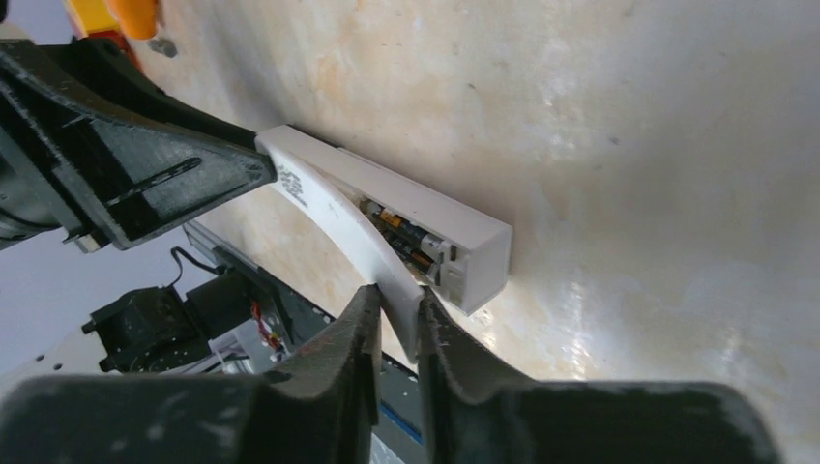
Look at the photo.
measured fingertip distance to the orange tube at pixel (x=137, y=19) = 0.310 m
